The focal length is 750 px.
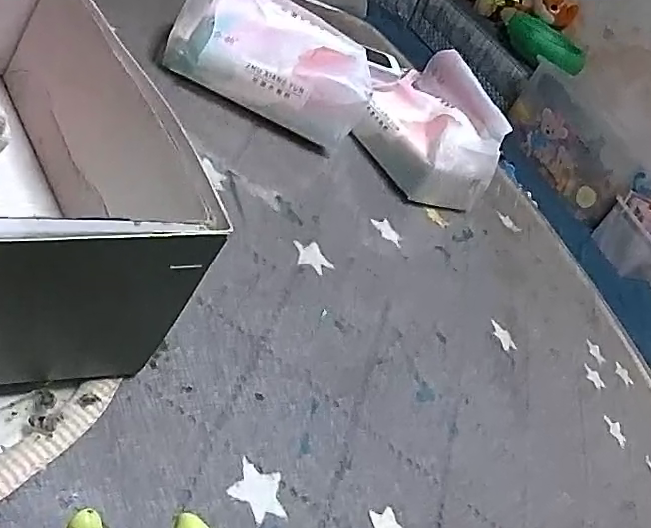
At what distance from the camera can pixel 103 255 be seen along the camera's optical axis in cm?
19.7

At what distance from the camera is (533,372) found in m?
0.454

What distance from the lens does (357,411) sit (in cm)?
32.0

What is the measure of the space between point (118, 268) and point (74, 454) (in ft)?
0.209

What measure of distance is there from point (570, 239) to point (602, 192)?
0.208 metres

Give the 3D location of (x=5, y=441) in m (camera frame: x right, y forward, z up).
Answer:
(-0.098, 0.208, -0.054)

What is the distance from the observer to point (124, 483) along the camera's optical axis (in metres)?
0.223

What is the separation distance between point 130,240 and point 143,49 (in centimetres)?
29.3

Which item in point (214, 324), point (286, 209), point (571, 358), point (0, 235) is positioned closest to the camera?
point (0, 235)

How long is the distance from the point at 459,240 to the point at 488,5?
2.063 meters

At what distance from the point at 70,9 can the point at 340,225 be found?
196 millimetres

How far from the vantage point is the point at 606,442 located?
0.455 m

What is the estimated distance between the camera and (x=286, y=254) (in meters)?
0.374

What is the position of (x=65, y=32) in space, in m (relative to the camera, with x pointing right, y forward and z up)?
(-0.110, 0.304, 0.106)

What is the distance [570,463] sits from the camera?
406mm

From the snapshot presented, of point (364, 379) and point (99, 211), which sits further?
point (364, 379)

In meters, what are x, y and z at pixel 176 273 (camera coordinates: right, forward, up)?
(-0.045, 0.223, -0.003)

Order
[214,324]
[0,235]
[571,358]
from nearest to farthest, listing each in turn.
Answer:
[0,235] → [214,324] → [571,358]

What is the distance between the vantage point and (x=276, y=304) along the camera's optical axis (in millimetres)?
338

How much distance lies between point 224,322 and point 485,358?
0.182 metres

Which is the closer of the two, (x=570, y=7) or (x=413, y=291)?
(x=413, y=291)

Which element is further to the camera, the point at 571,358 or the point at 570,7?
the point at 570,7

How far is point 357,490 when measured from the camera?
0.286 m
